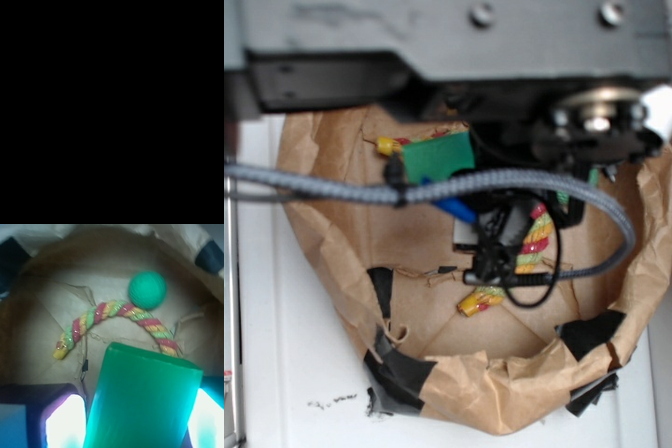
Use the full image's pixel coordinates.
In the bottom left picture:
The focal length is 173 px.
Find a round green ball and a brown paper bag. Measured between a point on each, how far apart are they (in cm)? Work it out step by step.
Round green ball: pixel (147, 289), depth: about 17.6 cm
Brown paper bag: pixel (127, 226), depth: about 12.3 cm
Gap in the image plane: about 3.9 cm
Depth gap = 17.6 - 12.3 = 5.3 cm
Total distance = sqrt(gap in the image plane^2 + depth gap^2) = sqrt(3.9^2 + 5.3^2) = 6.6 cm
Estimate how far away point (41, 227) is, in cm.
11.0
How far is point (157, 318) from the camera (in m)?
0.201
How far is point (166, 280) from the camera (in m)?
0.200
